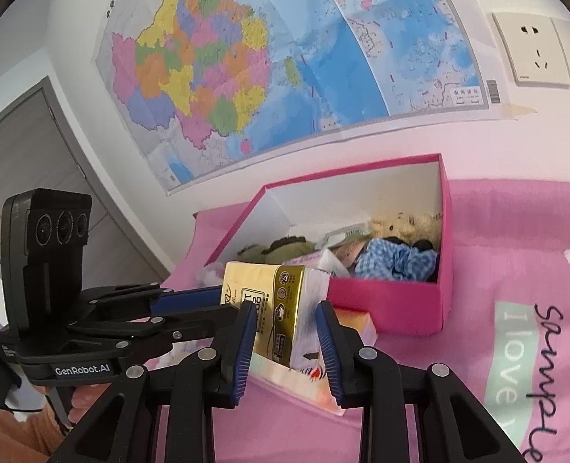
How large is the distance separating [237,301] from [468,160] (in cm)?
30.9

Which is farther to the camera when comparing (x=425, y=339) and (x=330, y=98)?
(x=330, y=98)

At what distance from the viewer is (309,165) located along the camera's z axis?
0.402 metres

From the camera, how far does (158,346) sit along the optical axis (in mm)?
102

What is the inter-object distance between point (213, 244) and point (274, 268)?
0.505 metres

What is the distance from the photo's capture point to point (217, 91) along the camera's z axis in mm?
383

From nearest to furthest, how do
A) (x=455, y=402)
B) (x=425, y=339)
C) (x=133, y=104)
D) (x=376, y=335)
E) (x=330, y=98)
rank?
(x=455, y=402) < (x=425, y=339) < (x=376, y=335) < (x=330, y=98) < (x=133, y=104)

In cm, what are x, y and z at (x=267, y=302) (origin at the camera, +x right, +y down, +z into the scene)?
(-0.9, 3.6, 12.1)

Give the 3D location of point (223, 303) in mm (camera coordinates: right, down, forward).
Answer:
(-36, 42, 136)

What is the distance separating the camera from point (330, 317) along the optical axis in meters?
0.097

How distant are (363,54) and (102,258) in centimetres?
155.3

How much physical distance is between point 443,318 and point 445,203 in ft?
0.321

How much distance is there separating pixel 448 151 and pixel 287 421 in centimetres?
35.9

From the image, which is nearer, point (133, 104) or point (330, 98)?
point (330, 98)

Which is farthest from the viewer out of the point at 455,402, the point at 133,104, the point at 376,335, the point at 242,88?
the point at 133,104

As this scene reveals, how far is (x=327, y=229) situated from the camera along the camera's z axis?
388 millimetres

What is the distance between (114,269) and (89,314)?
1.441 metres

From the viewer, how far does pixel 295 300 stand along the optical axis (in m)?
0.111

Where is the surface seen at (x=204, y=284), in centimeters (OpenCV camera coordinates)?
(-8.6, 5.6, 24.7)

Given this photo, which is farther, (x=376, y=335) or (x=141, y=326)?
(x=376, y=335)

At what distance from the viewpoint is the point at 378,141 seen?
30.3 centimetres

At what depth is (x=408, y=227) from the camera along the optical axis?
24.9 cm

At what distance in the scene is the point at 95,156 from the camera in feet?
3.644
